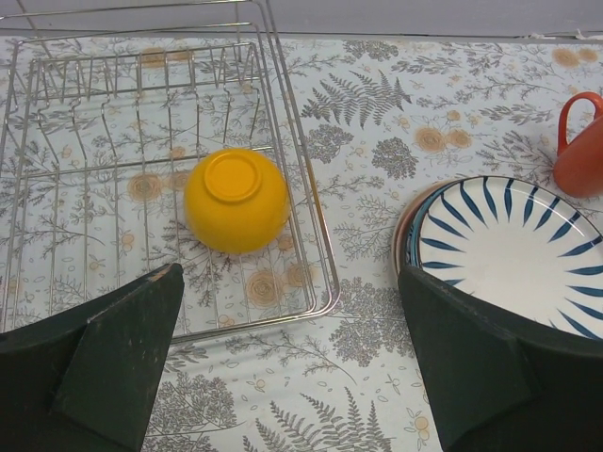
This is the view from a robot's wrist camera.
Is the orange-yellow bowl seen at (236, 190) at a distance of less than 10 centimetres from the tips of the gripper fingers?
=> No.
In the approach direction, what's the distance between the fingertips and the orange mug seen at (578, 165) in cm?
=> 24.6 centimetres or so.
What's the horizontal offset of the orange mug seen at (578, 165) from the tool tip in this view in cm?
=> Close to 32.8 centimetres right.
